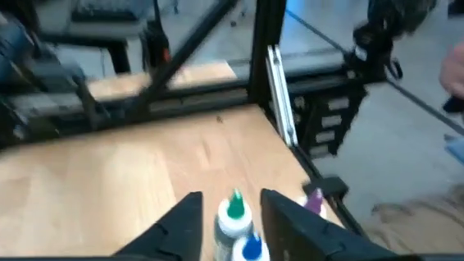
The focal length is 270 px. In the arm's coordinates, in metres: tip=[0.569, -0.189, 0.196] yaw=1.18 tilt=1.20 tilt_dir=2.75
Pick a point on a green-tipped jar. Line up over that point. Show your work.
Green-tipped jar: pixel (233, 215)
Going straight down, the gripper lands: below the image
Offset right in the image ≈ 0.012 m
Offset up in the image ≈ 0.053 m
Image right, in the arm's axes = (cos(yaw), sin(yaw)) = (cos(1.18), sin(1.18)) = (0.381, 0.925)
Image up, in the arm's axes = (-sin(yaw), cos(yaw)) = (-0.925, 0.381)
Move = offset right · image right + offset up · image up = 0.012 · (0.381, 0.925) + 0.053 · (-0.925, 0.381) = (-0.044, 0.031) m
Target = tip + move = (0.569, -0.189) + (-0.044, 0.031) = (0.525, -0.158) m
Length of the move = √((-0.044)² + 0.031²) = 0.054 m
Lined up before the move (within 0.02 m)? 0.054 ≥ 0.02, so no
